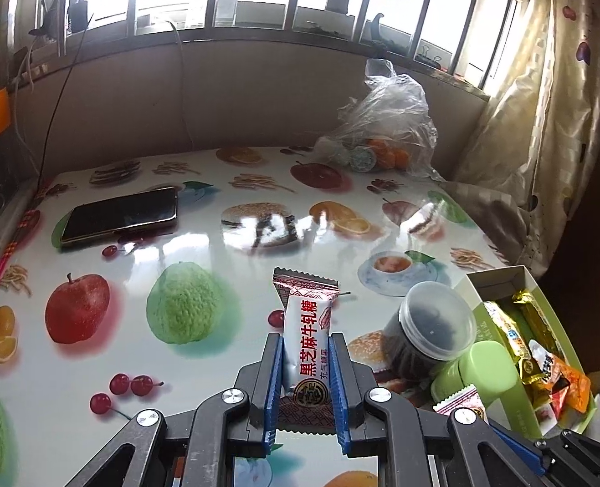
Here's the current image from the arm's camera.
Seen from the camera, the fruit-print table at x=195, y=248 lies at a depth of 288 mm.
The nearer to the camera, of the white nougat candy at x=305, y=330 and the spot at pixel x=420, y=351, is the white nougat candy at x=305, y=330.
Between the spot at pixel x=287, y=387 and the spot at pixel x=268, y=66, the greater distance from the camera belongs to the spot at pixel x=268, y=66.
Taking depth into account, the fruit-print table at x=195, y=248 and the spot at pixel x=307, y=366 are 222 mm apart.
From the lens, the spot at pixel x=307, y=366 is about 103 mm away.
